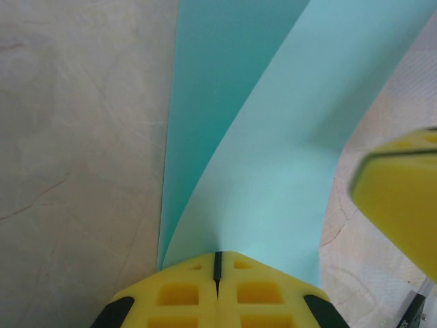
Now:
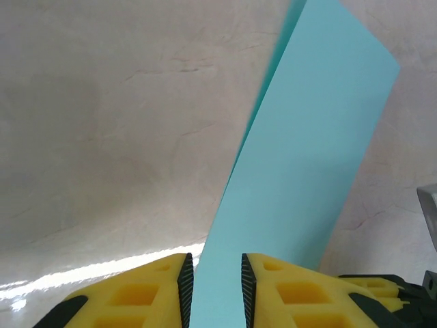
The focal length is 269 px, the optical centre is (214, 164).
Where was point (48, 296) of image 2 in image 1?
out of view
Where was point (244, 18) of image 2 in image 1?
out of view
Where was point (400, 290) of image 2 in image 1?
moved
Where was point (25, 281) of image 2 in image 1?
out of view
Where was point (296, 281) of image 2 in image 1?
on the gripper
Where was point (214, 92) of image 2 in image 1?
[49, 103]
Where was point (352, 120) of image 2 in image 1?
[340, 98]
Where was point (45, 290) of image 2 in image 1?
out of view
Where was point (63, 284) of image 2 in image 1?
out of view
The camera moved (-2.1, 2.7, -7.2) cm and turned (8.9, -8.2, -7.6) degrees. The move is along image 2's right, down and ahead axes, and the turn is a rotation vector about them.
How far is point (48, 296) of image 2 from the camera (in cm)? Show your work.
Match in image 1: out of view, so can't triangulate
Depth ≈ 10.5 cm
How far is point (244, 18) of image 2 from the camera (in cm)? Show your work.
Match in image 1: out of view, so can't triangulate
Depth ≈ 12.5 cm
